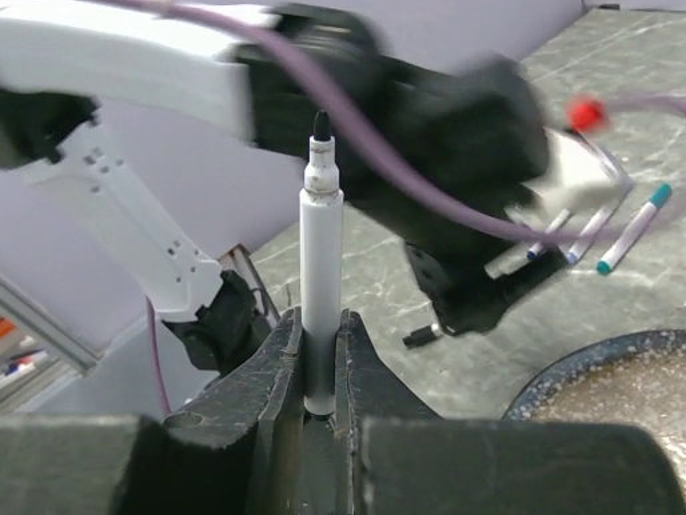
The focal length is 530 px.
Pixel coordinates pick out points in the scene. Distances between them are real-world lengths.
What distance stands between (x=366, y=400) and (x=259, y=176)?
76.3 cm

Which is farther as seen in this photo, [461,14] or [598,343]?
[461,14]

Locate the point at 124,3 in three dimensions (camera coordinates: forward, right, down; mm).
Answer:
(303, -127, -148)

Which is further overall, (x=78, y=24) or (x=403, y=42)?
(x=403, y=42)

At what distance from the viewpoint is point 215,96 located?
0.932 ft

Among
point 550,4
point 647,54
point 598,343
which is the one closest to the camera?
point 598,343

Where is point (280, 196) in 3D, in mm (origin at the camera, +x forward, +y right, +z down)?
(849, -100, -98)

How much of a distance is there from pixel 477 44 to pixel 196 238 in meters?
0.56

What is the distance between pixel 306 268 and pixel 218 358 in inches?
17.70

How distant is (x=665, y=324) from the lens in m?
0.43

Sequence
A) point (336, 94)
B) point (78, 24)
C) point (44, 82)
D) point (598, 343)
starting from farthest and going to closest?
1. point (598, 343)
2. point (44, 82)
3. point (78, 24)
4. point (336, 94)

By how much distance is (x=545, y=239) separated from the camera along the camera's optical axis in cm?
31.4

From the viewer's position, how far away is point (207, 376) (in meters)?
0.67

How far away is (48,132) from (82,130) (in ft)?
0.10

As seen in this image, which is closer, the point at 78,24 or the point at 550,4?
the point at 78,24

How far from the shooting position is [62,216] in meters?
0.72

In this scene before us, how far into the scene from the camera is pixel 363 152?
272mm

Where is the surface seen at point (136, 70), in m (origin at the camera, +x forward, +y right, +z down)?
(0.297, -0.118, -0.107)

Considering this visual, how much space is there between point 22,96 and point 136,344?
520mm

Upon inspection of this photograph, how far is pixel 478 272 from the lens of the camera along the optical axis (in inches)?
14.58

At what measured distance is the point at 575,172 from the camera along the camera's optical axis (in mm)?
325

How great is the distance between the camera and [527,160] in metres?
0.26

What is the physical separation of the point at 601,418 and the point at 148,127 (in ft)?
2.12
